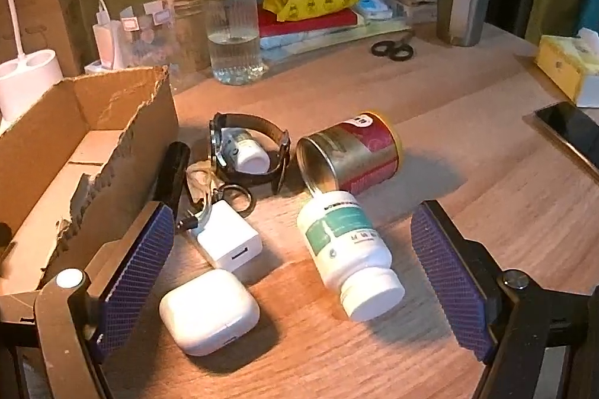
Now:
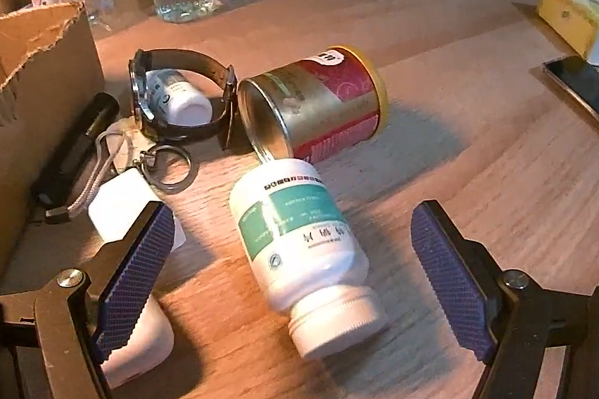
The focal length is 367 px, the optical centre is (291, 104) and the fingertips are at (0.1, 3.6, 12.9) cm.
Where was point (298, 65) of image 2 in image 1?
[340, 127]
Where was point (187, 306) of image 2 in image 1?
[265, 293]
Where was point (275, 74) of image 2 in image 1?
[324, 134]
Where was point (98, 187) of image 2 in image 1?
[193, 212]
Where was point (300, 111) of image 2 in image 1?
[344, 159]
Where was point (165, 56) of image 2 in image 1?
[236, 118]
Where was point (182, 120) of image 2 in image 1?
[246, 169]
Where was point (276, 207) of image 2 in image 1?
[332, 220]
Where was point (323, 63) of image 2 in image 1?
[358, 125]
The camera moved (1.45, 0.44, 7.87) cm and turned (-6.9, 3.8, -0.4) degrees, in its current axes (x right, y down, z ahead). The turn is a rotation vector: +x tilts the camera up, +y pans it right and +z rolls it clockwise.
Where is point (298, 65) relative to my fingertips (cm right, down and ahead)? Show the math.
Same point in image 1: (340, 127)
Lens distortion: small
Without the rotation = (340, 127) rotated by (6.9, -3.8, 0.4) degrees = (315, 83)
Disparity in y = 83 - 65 = 18 px
Pixels from centre = 83 - 104 = -21 px
Depth = (focal length * move down - pixels from centre * move ahead) / disparity = (367 * 0.44 - (-21) * 7.87) / 18 = (161.48 - (-165.27)) / 18 = 326.75 / 18 = 18.2 cm
Right of the camera = (x - centre x) * depth / focal length = (298 - 291) * 18.2 / 367 = 0.3 cm
Down from the camera = (y - centre y) * depth / focal length = (65 - 104) * 18.2 / 367 = -1.9 cm
From the fingertips = (right, down, depth) - fingertips = (0.3, -1.9, 18.2) - (0.1, 3.6, 12.9) = (0.2, -5.5, 5.3) cm
Is that point where the fingertips would close? no
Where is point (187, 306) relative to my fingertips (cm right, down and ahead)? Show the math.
Same point in image 1: (265, 293)
Lens distortion: noticeable, but triangulation still works here
Without the rotation = (265, 293) rotated by (6.9, -3.8, 0.4) degrees = (241, 241)
Disparity in y = 241 - 306 = -65 px
Pixels from centre = 241 - 104 = 137 px
Depth = (focal length * move down - pixels from centre * move ahead) / disparity = (367 * 0.44 - 137 * 7.87) / (-65) = (161.48 - 1078.19) / (-65) = -916.71 / (-65) = 14.1 cm
Right of the camera ~ -4.7 cm
Down from the camera ~ 9.0 cm
From the fingertips = (right, down, depth) - fingertips = (-4.7, 9.0, 14.1) - (0.1, 3.6, 12.9) = (-4.8, 5.4, 1.2) cm
Is that point where the fingertips would close? no
